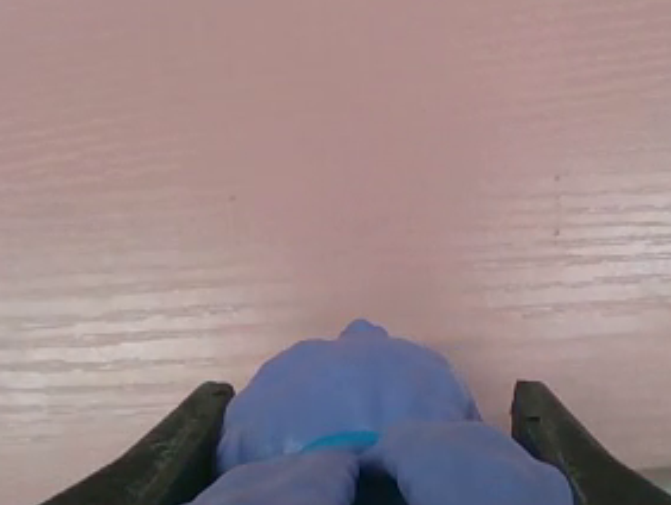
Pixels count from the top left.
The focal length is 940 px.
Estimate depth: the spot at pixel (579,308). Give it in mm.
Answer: 167
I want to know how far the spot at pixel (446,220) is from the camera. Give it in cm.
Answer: 17.5
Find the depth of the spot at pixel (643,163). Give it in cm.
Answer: 17.1
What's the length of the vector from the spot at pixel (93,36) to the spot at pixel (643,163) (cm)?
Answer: 11.1
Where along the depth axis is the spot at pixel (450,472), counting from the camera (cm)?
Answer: 9.8
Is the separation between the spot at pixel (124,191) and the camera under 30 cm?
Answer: yes
